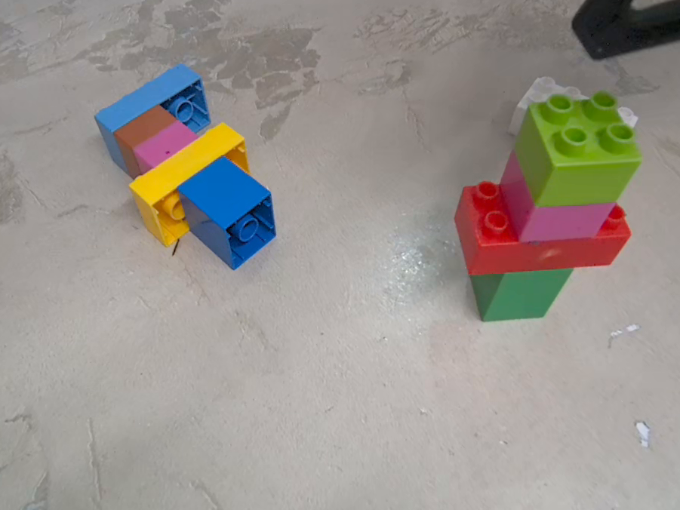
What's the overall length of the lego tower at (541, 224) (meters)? 0.095 meters
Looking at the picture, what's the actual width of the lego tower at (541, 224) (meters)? 0.057 meters
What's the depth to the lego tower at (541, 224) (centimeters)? 19.1 centimeters
